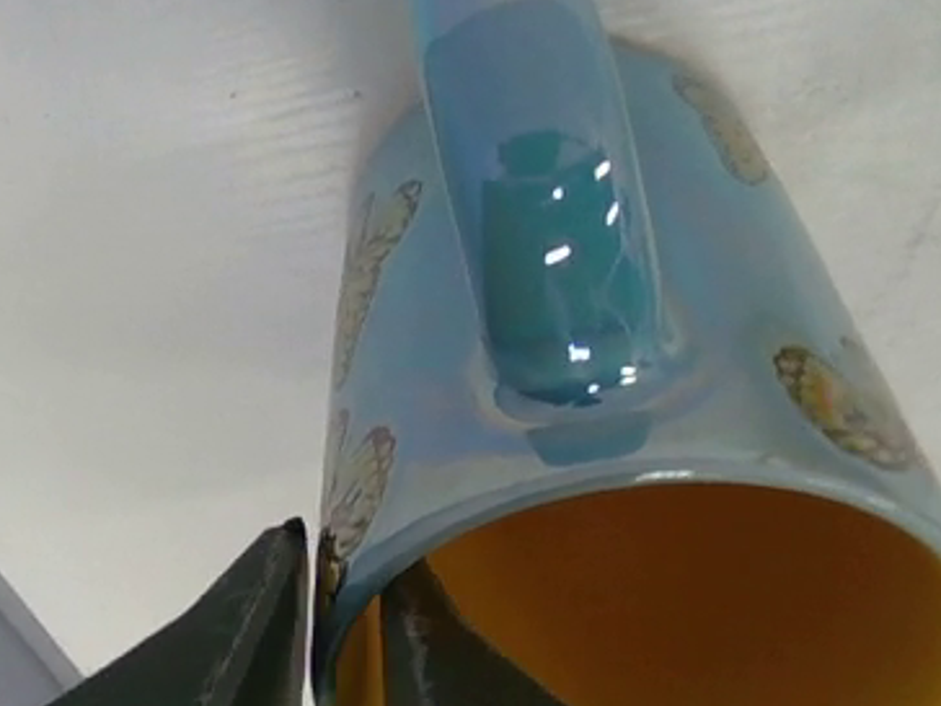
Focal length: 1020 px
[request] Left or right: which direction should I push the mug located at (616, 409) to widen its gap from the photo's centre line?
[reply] Right.
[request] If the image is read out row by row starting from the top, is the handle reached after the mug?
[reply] No.
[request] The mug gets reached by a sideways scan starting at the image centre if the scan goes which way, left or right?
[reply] Right.
